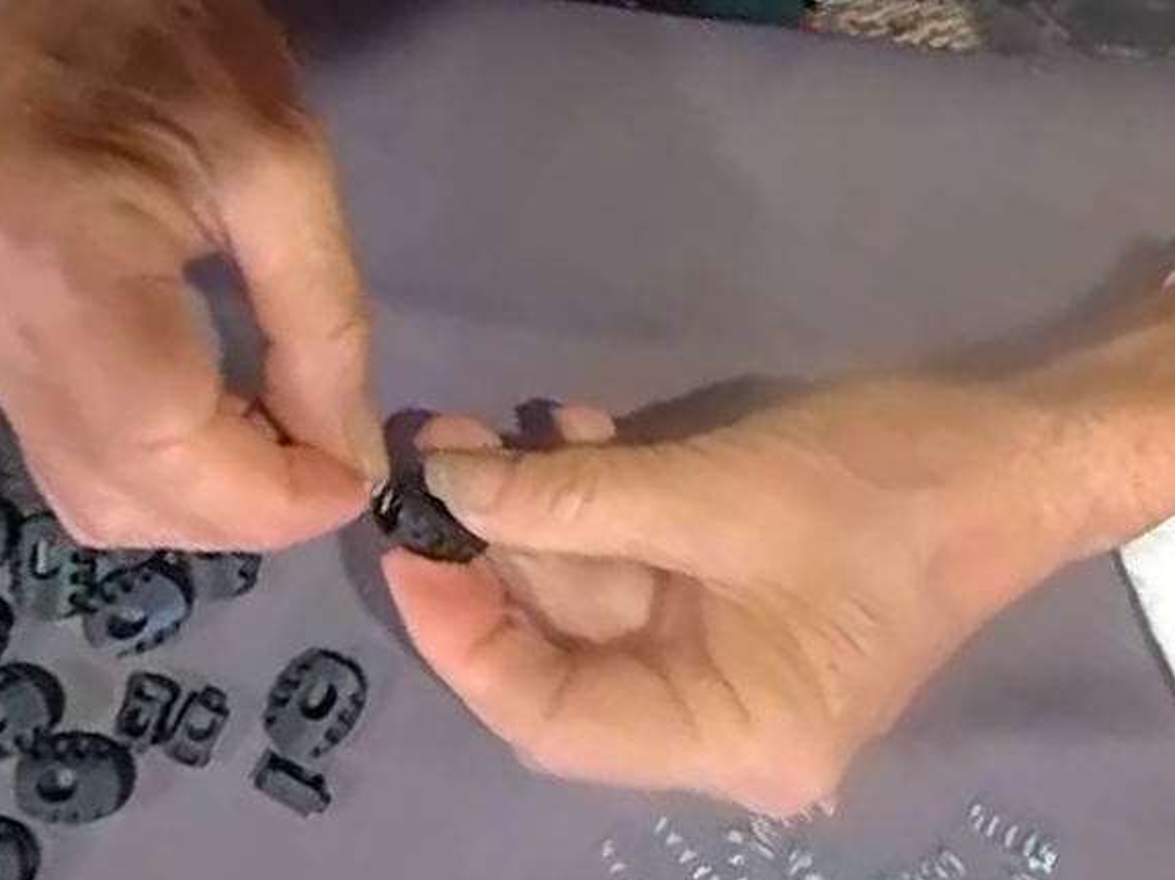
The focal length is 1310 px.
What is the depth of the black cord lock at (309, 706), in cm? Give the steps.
Edge pixels: (315, 647), (315, 763)
Actual size: about 2.4 cm
Size in the image = 763 - 647 = 116 px
Depth = focal length * actual size / size in the image = 1310 * 2.4 / 116 = 27.1 cm
